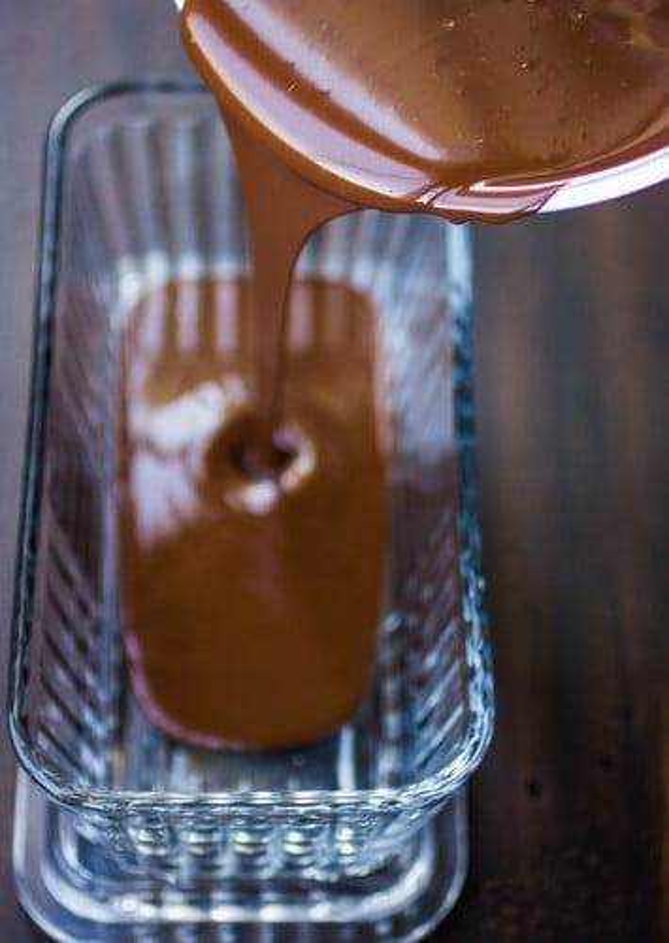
Question: Planning a pinch grasp: is the glass dish rim narrower than the 0.3 meters finger gap?
a) Yes
b) No
Answer: a) Yes

